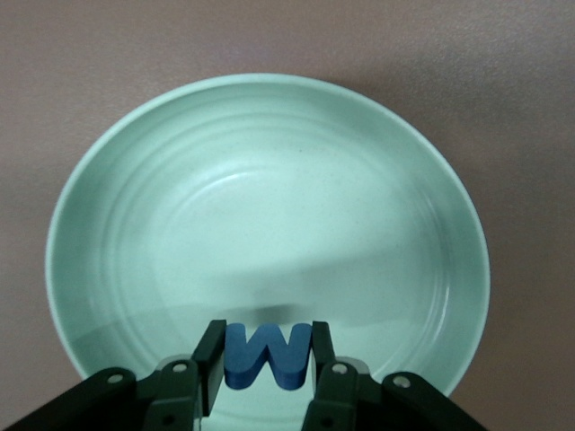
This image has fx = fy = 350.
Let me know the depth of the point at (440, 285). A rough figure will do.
~17 centimeters

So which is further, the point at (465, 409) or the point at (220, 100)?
the point at (465, 409)

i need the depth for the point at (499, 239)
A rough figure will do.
~17 centimeters

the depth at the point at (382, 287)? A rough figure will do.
~18 centimeters

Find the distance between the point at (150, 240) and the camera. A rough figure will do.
~17 centimeters

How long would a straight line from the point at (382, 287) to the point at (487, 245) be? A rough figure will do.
~6 centimeters

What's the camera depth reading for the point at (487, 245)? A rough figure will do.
~18 centimeters

